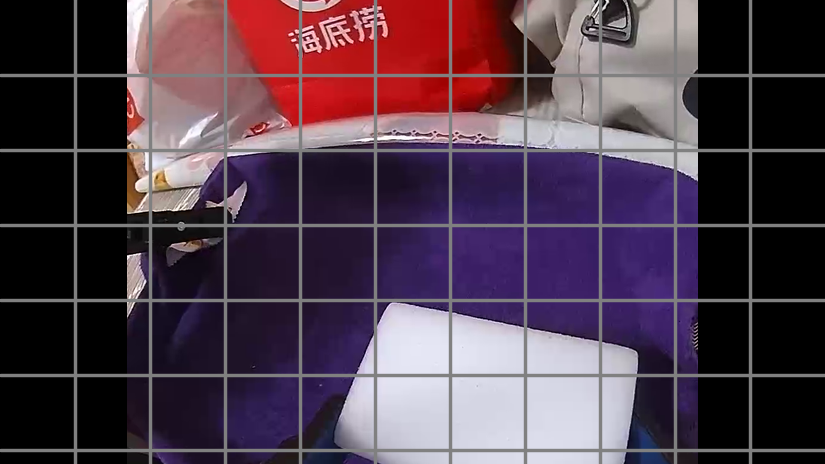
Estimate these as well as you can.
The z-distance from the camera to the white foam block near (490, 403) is 8.9 cm.
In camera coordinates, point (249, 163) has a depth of 27.8 cm.
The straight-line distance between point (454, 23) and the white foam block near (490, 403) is 23.5 cm.
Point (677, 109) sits 16.3 cm from the camera.
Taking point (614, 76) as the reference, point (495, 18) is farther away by 4.9 cm.
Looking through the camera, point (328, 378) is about 16.7 cm away.
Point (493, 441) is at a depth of 8.7 cm.
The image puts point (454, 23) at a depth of 22.5 cm.
